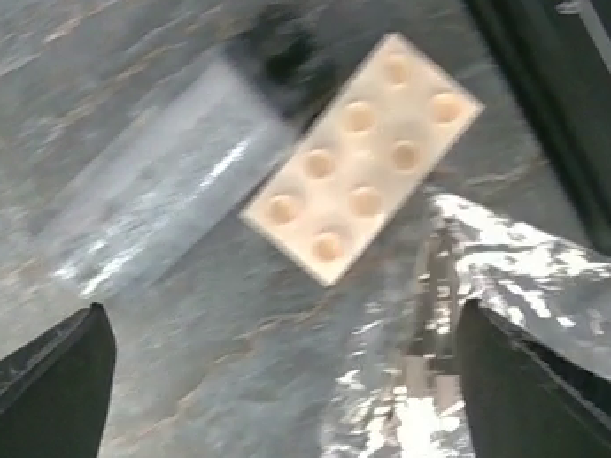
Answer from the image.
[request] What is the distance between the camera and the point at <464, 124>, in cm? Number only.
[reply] 20.7
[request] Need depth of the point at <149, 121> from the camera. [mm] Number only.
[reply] 199
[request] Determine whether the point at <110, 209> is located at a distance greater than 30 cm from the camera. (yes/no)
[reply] no
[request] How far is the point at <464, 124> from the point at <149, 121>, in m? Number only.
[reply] 0.084
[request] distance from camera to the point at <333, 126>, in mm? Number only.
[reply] 205
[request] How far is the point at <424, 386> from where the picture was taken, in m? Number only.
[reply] 0.231
